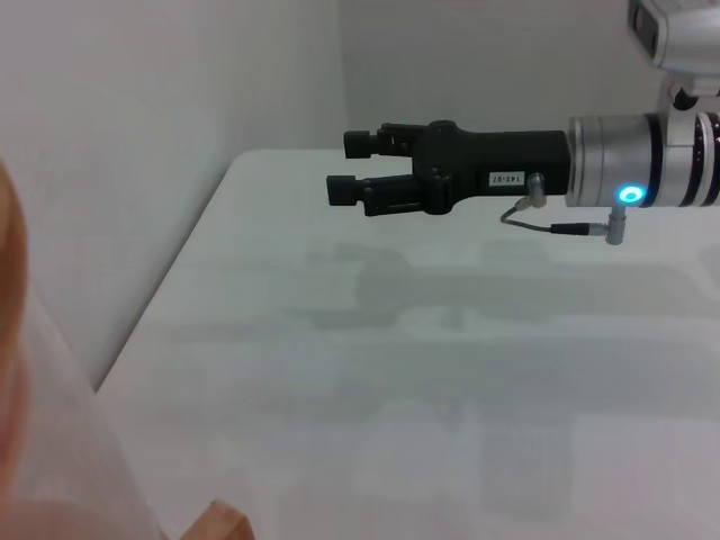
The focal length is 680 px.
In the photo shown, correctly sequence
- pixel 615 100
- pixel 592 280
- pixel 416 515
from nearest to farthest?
pixel 416 515 < pixel 592 280 < pixel 615 100

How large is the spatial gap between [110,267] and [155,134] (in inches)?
5.30

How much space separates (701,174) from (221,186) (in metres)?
0.49

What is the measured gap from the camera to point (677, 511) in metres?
0.43

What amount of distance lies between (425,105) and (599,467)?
2.192 ft

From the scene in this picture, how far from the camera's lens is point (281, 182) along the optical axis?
2.461 ft

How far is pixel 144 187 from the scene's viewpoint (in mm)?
625

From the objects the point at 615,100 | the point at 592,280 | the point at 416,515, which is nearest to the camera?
the point at 416,515

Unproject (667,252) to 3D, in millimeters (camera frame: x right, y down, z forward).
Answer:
(281, -18, 617)

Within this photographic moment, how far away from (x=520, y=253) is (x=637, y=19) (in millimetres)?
274

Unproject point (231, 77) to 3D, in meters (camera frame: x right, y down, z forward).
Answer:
(-0.135, -0.217, 0.765)

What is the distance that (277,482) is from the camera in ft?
1.53

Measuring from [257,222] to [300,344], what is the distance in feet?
0.60

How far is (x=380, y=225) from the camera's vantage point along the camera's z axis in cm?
67.6

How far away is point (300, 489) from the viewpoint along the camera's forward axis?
0.46m

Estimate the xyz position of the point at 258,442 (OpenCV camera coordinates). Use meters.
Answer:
(-0.067, 0.122, 0.491)

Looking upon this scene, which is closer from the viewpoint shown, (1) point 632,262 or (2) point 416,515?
(2) point 416,515

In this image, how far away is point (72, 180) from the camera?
52.5 cm

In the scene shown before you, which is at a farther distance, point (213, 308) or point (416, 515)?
point (213, 308)

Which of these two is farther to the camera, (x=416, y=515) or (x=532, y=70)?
(x=532, y=70)

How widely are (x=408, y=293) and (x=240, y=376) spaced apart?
16.3 centimetres

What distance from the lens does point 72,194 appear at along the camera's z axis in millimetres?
527

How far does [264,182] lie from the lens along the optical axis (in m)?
0.75
